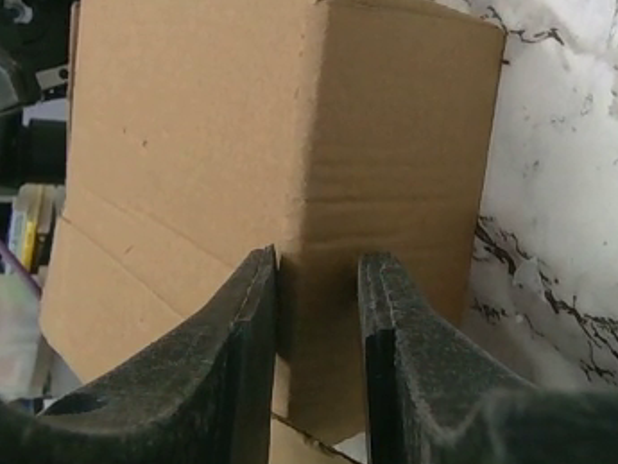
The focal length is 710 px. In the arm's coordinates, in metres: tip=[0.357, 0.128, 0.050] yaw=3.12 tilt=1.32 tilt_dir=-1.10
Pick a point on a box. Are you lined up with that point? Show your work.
Box: at (301, 108)
Where the gripper would land, going straight down: (331, 261)
Gap right in the image: about 0.010 m (measured in the arm's xy plane; from this camera angle, the point appears left of the landing spot)
Gap up in the image: about 0.029 m
Image right, in the arm's axes = (cos(yaw), sin(yaw)) = (cos(3.12), sin(3.12)) = (-1.000, 0.022)
Image up, in the arm's axes = (-sin(yaw), cos(yaw)) = (-0.022, -1.000)
Move = gap right * image right + gap up * image up = 0.010 * (-1.000, 0.022) + 0.029 * (-0.022, -1.000) = (-0.011, -0.029) m
Target = tip + move = (0.357, 0.128) + (-0.011, -0.029) = (0.346, 0.099) m
Length of the move = sqrt((-0.011)^2 + (-0.029)^2) = 0.031 m
Lined up (within 0.02 m)? 0.031 >= 0.02, so no
